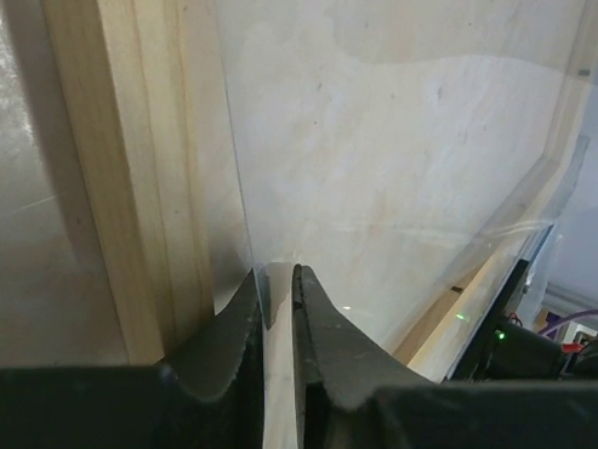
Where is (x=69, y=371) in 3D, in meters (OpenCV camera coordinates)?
(-0.015, 0.010, 0.034)

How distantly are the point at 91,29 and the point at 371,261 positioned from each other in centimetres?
16.3

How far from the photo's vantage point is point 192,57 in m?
0.104

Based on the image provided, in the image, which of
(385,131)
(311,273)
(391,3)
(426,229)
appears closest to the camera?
(311,273)

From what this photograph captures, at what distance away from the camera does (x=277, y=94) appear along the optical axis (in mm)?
131

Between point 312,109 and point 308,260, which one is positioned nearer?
point 312,109

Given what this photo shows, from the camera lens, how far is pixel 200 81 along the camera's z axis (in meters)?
0.108

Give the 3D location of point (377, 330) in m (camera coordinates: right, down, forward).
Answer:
(0.038, 0.052, 0.260)

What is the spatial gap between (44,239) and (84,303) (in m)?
0.019

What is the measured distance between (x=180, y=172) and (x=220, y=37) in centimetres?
3.0

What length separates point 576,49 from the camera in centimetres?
41.0

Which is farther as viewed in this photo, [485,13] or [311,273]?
[485,13]

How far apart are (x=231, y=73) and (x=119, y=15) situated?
37 millimetres

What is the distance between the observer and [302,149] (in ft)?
0.492

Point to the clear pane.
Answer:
(413,102)

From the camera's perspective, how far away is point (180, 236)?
0.363 ft

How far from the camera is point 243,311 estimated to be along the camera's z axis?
0.107 m

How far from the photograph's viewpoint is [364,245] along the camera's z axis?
0.690ft
